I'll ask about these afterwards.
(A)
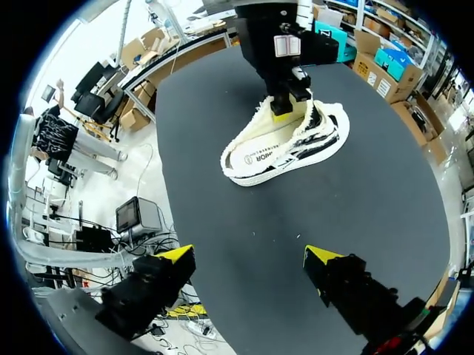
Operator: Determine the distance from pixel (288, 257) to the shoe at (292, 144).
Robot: 181 mm.
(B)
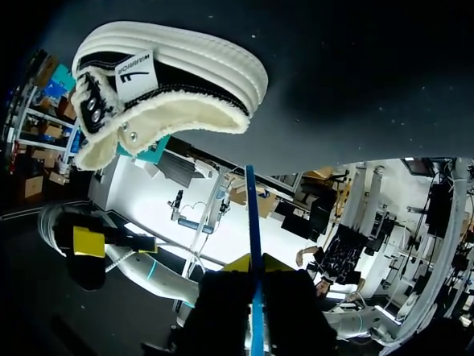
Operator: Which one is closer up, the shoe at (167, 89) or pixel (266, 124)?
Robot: The shoe at (167, 89).
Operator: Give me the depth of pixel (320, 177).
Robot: 1981 mm.
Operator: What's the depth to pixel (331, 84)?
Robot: 92 mm.
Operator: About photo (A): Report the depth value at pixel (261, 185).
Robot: 280 mm.
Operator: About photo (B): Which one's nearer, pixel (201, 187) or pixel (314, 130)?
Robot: Pixel (314, 130).
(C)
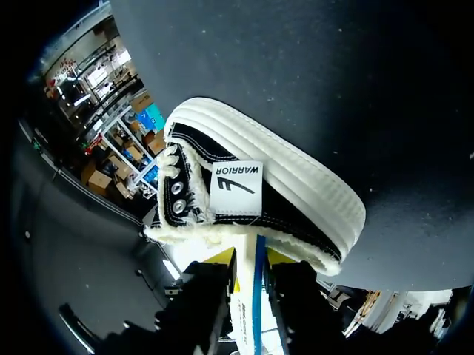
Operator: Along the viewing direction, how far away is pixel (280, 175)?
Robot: 96 mm.
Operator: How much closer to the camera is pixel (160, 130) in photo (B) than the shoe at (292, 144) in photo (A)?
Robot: 44 mm.
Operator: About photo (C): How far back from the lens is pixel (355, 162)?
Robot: 73 mm.
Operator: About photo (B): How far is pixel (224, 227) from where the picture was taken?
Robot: 3291 mm.
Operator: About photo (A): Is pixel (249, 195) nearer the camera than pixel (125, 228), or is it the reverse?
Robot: Pixel (249, 195).
